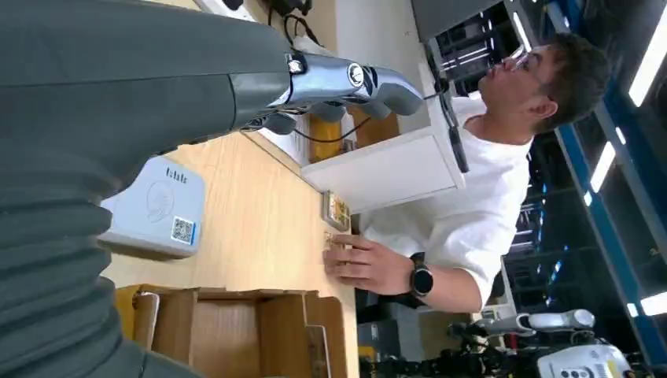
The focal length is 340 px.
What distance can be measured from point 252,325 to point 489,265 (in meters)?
0.51

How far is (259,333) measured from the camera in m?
0.40

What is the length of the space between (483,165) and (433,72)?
31.1 cm

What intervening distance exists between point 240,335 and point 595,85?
0.78m

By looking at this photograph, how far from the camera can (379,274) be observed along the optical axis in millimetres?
589

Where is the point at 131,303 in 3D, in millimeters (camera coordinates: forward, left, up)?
(242, 143, -80)

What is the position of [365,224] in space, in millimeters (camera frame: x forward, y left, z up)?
(837, -80, -82)

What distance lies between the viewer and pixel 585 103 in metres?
0.69

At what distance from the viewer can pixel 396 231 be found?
0.81 m

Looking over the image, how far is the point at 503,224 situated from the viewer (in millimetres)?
721

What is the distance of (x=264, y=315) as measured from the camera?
40.9 centimetres

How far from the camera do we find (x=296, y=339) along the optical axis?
0.39 m

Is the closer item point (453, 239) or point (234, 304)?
point (234, 304)

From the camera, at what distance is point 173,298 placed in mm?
263

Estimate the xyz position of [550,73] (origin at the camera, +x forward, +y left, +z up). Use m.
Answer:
(0.689, -0.443, 0.239)

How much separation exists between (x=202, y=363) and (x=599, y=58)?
845 millimetres

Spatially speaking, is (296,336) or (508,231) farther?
(508,231)

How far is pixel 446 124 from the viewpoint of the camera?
53.1cm

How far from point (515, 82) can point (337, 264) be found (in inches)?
21.37

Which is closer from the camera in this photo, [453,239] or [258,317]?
[258,317]

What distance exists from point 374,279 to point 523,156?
1.515ft
